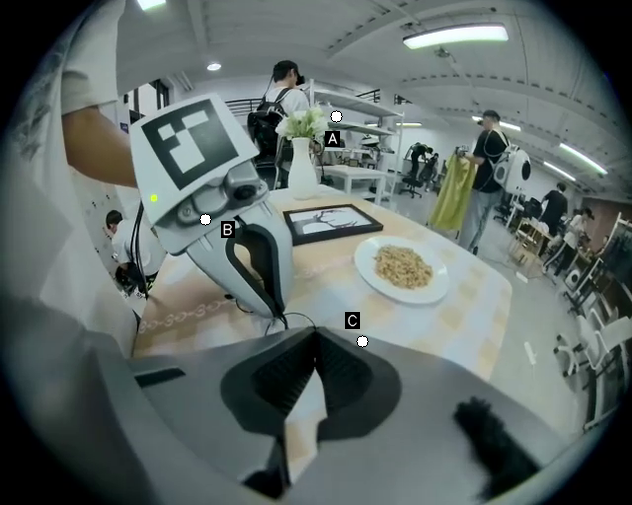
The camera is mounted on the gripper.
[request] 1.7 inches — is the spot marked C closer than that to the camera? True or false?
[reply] False
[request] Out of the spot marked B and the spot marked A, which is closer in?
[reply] spot marked B
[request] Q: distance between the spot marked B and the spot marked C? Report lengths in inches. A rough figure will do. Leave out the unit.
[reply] 6
